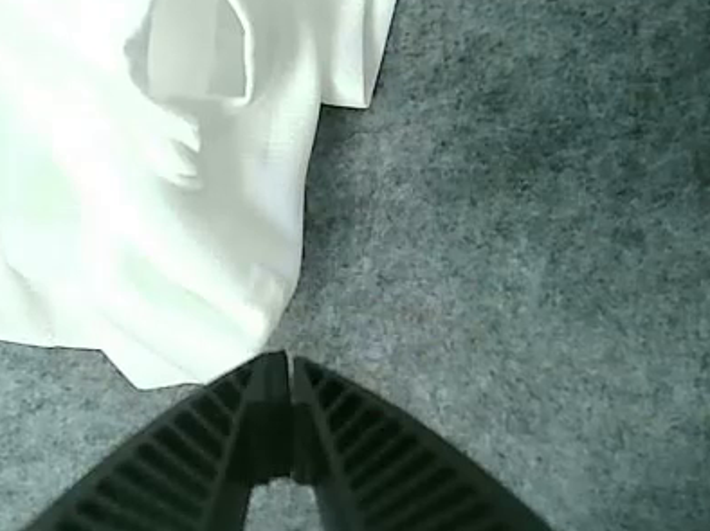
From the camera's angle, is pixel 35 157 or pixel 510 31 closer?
pixel 35 157

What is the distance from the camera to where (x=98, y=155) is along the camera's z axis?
0.497 ft

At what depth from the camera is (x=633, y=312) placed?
200 mm

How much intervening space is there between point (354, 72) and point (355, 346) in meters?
0.07

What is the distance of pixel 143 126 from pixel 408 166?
0.244 ft

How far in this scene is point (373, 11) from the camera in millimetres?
189

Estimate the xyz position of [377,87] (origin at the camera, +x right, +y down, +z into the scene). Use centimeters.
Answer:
(0.5, -4.3, 19.6)

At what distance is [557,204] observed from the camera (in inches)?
7.75

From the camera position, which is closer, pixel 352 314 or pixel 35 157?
pixel 35 157

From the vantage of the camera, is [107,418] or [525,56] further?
[107,418]

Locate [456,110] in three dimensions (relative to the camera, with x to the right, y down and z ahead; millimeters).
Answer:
(25, -37, 195)

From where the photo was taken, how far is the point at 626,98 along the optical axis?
0.19m

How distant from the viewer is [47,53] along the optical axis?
0.473 ft

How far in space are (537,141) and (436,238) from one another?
0.110ft

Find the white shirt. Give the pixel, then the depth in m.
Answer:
(87, 92), 0.144 m

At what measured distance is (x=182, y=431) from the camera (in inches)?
4.32

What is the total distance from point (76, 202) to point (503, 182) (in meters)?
0.10

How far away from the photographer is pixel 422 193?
200 millimetres
